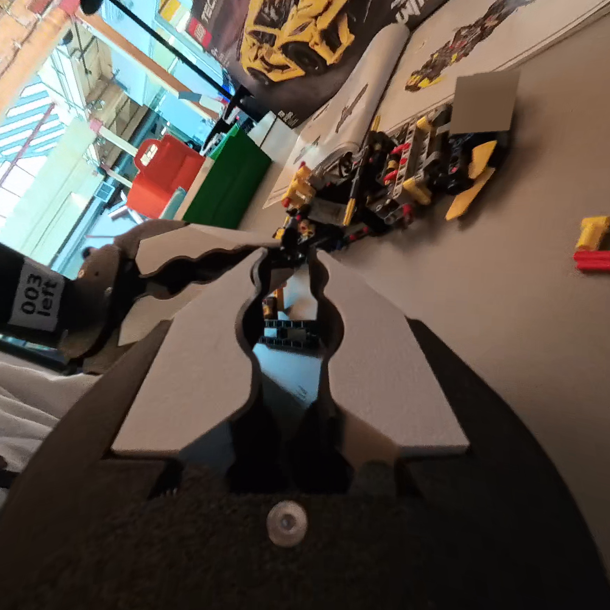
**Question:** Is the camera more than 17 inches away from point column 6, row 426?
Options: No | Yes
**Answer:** No

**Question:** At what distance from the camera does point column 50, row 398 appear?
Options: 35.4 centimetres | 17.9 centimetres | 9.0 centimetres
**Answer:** 35.4 centimetres

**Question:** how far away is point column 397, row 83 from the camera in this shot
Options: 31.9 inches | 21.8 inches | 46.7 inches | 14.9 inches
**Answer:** 14.9 inches

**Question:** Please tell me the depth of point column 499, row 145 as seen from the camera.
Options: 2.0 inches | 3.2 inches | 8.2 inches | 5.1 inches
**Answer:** 8.2 inches

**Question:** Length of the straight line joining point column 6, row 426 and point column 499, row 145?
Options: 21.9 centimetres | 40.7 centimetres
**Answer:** 40.7 centimetres

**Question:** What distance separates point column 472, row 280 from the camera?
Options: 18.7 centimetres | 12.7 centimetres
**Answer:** 18.7 centimetres

